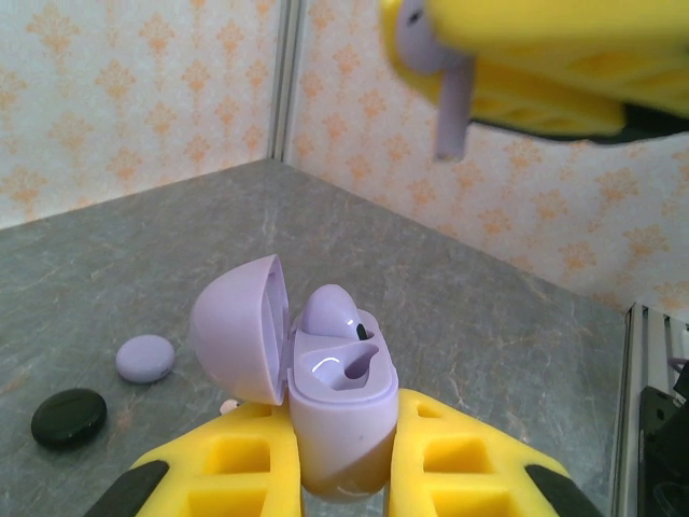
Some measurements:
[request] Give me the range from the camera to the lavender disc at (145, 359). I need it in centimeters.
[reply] 37.4 centimeters.
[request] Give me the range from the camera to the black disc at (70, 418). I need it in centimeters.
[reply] 31.5 centimeters.
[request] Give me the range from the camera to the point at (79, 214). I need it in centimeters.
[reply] 58.0 centimeters.
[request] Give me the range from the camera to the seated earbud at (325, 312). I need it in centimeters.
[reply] 9.2 centimeters.
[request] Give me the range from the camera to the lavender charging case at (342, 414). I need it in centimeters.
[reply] 6.8 centimeters.
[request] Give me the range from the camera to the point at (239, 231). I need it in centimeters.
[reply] 62.1 centimeters.
